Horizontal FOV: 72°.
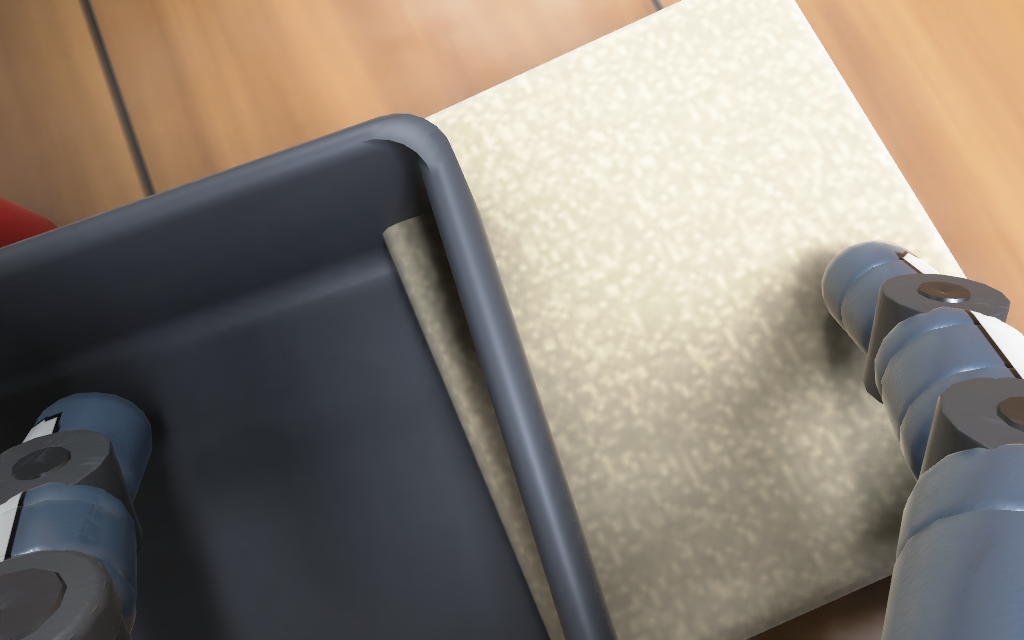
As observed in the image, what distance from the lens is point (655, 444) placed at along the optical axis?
0.131 meters

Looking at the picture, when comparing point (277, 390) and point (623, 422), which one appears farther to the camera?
point (277, 390)

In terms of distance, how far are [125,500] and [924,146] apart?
0.566ft

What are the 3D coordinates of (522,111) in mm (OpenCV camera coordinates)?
(2, -43, 147)

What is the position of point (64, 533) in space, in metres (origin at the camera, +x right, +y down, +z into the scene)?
(-0.060, 0.029, 0.095)

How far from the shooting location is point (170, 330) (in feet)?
0.517

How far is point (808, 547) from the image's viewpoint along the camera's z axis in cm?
12.5

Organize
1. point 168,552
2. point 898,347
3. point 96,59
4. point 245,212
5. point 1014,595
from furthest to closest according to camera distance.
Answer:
point 96,59 → point 168,552 → point 245,212 → point 898,347 → point 1014,595

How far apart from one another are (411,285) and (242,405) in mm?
48

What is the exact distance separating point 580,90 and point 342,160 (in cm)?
5.6

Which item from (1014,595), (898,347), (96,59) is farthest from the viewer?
(96,59)

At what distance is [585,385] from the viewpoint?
0.134 metres

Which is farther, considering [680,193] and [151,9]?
[151,9]

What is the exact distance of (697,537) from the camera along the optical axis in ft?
0.416

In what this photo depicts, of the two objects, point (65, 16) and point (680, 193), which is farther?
point (65, 16)

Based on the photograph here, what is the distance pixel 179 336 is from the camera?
0.158 m

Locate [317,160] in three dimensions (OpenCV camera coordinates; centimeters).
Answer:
(-3.1, -2.6, 11.4)

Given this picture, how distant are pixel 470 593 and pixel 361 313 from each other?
0.063 m

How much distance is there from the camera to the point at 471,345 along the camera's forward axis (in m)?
0.138

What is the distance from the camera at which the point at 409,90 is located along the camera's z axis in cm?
17.0

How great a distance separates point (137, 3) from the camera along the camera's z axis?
0.183 metres

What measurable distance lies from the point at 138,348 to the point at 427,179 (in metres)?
0.089
